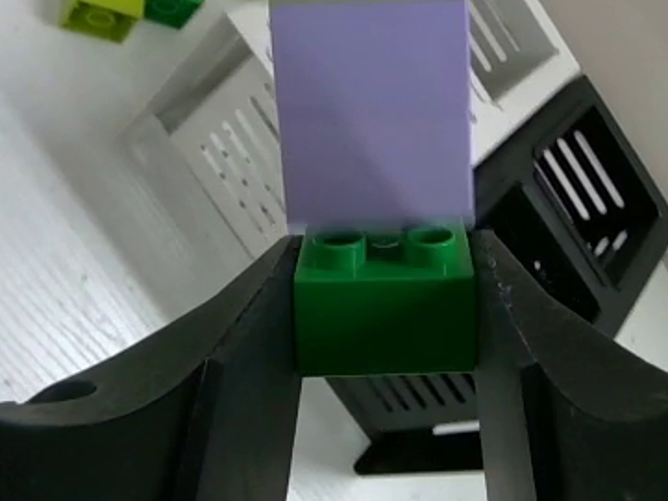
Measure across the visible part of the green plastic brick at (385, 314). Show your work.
Physical span ≈ 2.5 cm
Opposite edges: (380, 234), (389, 375)
Span in the image = √((389 - 380)² + (375 - 234)²) = 141 px
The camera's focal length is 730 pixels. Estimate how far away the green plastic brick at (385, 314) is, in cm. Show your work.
Distance = focal length × physical span / span in the image = 730 × 2.5 / 141 = 12.9 cm
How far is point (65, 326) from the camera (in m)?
0.319
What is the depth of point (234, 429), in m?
0.084
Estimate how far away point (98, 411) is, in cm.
6.4
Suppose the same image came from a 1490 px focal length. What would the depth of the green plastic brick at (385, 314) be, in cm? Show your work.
Distance = focal length × physical span / span in the image = 1490 × 2.5 / 141 = 26.4 cm
